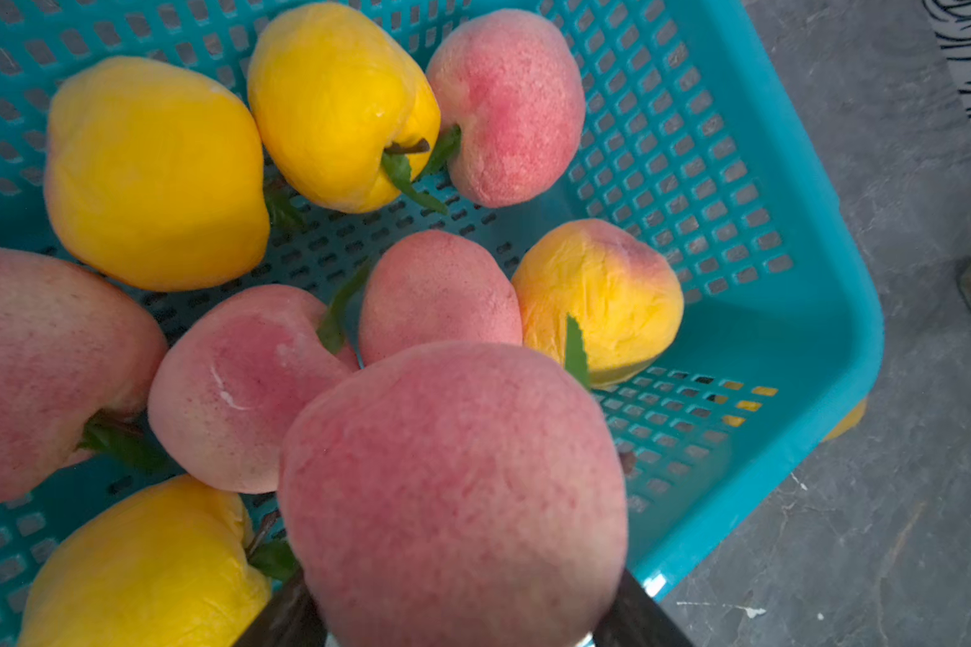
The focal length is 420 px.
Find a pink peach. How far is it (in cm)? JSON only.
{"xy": [504, 74], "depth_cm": 17.1}
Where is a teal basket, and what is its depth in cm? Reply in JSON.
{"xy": [694, 167], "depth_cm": 19.6}
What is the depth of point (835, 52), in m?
0.337
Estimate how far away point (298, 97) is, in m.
0.153
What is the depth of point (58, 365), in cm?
12.1
